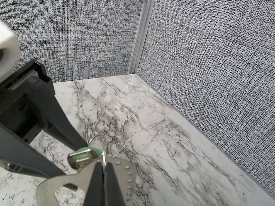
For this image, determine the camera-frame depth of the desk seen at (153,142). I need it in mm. Seen from the camera, the desk seen at (153,142) lies at a depth of 521 mm.
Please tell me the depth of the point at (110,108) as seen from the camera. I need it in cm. The point at (110,108) has a depth from the camera of 59.0 cm.
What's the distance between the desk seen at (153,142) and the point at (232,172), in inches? The distance separating the desk seen at (153,142) and the point at (232,172) is roughly 8.9 in.
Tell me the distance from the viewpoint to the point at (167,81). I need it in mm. The point at (167,81) sits 758 mm from the camera.
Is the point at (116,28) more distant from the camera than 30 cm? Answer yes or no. yes
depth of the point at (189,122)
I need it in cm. Along the camera's viewing axis, the point at (189,122) is 69.6 cm out.
